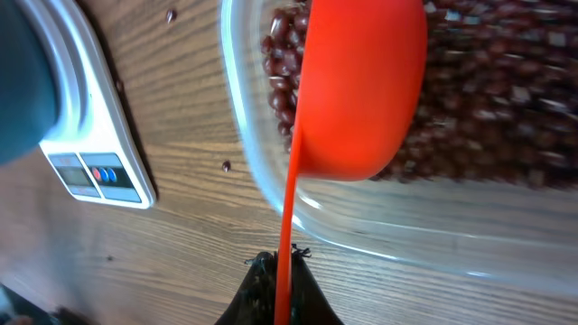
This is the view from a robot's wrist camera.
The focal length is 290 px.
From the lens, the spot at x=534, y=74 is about 10.0 centimeters away.
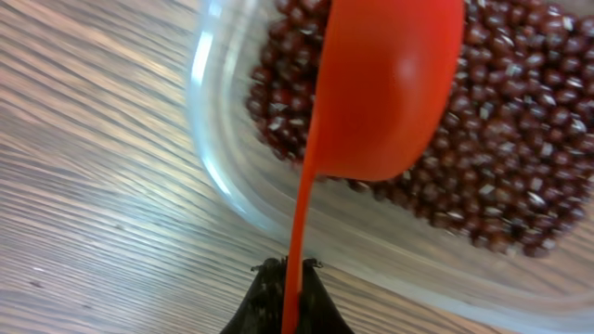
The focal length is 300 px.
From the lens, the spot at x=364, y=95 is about 10.2 centimeters away.
